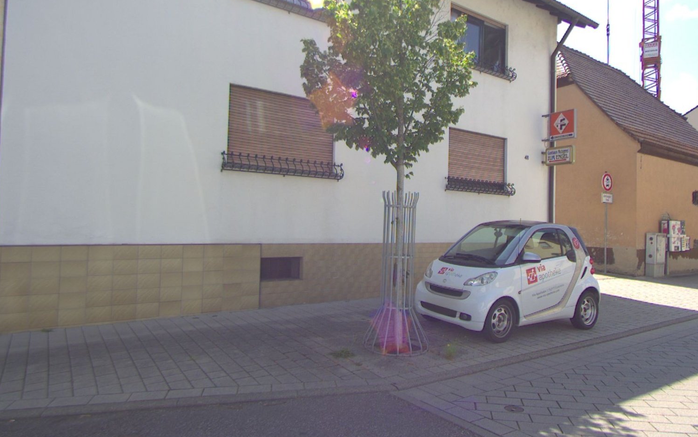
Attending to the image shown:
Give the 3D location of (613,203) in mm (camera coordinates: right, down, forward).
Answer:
(9005, -472, 15021)

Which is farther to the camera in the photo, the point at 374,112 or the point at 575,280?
the point at 575,280

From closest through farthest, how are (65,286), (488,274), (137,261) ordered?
(488,274) → (65,286) → (137,261)

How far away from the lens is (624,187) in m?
14.7

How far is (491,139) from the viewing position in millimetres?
10961

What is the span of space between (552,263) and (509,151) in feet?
17.4

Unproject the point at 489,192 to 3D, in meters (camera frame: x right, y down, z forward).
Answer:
(3.36, -0.61, 10.76)

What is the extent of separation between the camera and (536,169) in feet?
38.5

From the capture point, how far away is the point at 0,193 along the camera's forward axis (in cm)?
601

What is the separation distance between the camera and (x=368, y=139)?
570 cm

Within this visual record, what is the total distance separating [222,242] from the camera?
739cm

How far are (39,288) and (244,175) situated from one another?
3076mm

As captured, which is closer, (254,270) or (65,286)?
(65,286)

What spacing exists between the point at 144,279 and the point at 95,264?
2.16 feet

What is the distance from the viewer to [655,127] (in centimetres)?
1717

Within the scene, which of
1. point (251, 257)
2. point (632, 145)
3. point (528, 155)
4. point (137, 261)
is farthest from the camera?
point (632, 145)

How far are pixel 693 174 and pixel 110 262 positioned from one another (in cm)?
2003

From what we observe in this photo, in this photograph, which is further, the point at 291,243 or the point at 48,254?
the point at 291,243

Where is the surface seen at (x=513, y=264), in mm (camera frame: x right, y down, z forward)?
(2216, 589, 6047)

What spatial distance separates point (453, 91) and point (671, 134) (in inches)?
648

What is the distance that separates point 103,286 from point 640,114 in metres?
19.3

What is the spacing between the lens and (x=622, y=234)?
48.4 feet

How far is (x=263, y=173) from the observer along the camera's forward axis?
307 inches
